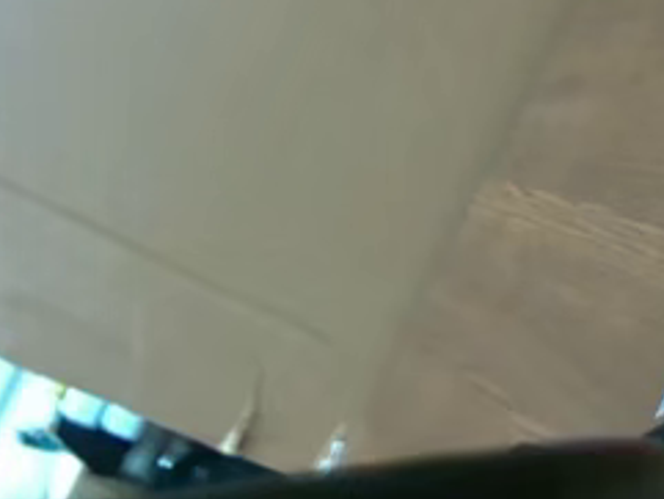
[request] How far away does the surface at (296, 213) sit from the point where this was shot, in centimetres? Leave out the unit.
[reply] 91.0
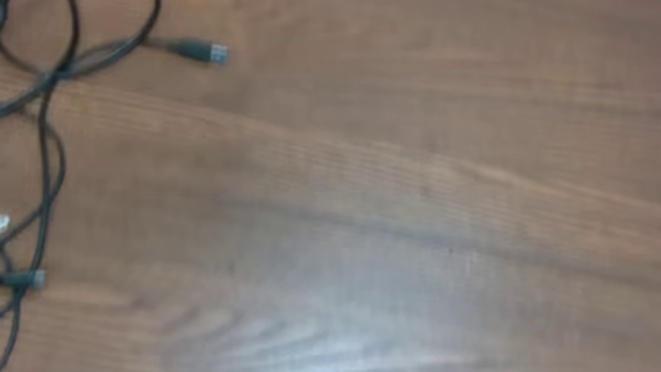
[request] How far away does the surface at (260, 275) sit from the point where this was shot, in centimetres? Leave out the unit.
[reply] 39.3
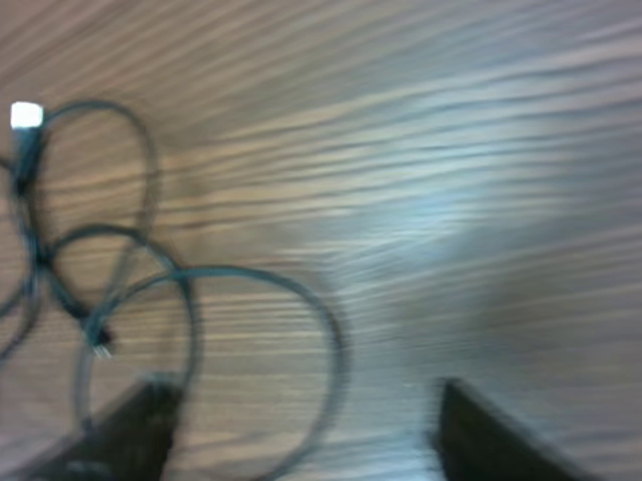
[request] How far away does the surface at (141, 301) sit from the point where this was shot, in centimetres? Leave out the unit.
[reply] 25.7
